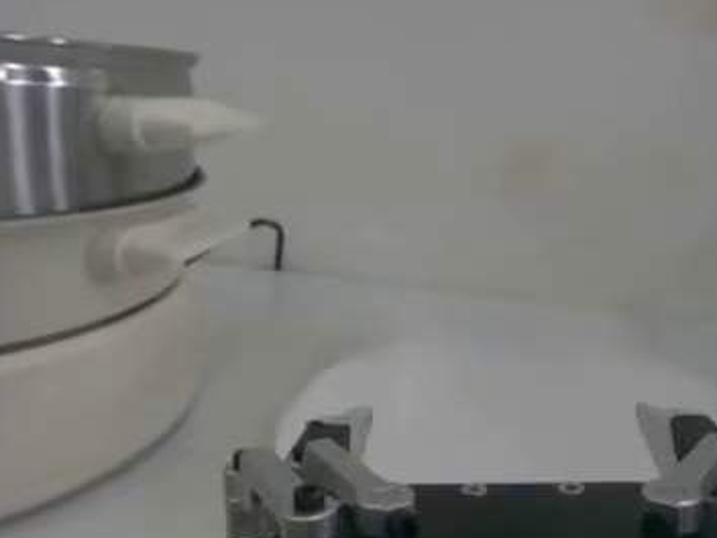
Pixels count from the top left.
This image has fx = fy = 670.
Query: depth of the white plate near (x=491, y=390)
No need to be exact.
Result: 475 millimetres.
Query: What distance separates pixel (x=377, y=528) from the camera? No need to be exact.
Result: 146 millimetres.
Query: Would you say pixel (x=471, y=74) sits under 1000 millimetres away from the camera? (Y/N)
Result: Y.
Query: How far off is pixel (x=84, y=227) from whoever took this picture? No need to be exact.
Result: 327 millimetres.
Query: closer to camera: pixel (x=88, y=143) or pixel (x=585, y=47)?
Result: Pixel (x=88, y=143).
